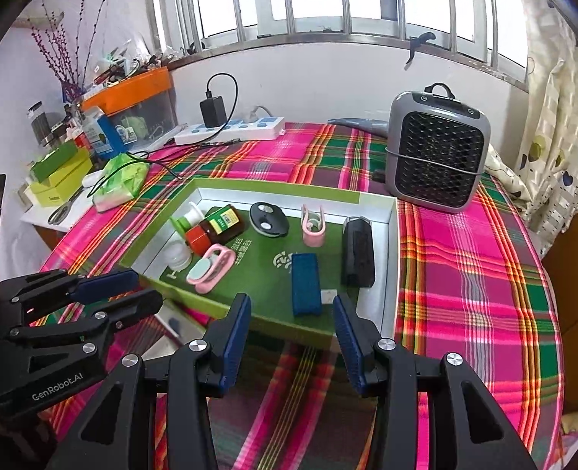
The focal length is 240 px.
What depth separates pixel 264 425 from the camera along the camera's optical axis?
0.383 ft

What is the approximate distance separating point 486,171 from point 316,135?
1.114 ft

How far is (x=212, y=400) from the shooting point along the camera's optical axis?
130 mm

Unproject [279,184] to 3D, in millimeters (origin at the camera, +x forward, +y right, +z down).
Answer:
(244, -10, -53)

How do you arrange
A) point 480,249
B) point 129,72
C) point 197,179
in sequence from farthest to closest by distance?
point 129,72 → point 197,179 → point 480,249

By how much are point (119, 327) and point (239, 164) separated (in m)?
0.295

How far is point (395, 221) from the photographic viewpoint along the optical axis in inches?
7.85

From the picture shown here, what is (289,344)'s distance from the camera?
15.9 centimetres

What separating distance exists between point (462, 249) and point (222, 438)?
277mm

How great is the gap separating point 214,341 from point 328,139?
1.350 ft

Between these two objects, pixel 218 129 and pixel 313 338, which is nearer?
pixel 313 338

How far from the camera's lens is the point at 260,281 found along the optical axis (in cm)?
20.0

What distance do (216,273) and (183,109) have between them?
2.206 ft

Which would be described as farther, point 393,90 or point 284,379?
point 393,90

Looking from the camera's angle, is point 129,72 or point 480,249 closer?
point 480,249

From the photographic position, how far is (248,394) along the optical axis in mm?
133

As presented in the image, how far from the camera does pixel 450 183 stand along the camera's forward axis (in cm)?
20.6

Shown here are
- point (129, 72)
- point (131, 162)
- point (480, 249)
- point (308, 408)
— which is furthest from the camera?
point (129, 72)

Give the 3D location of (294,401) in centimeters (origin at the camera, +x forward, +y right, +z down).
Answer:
(12.8, 0.4, 11.0)

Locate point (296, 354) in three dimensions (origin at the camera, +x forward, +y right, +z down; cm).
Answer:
(15.3, 0.5, 8.5)

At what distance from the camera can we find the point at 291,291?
0.623 ft

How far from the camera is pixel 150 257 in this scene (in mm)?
222

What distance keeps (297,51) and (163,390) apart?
0.651m
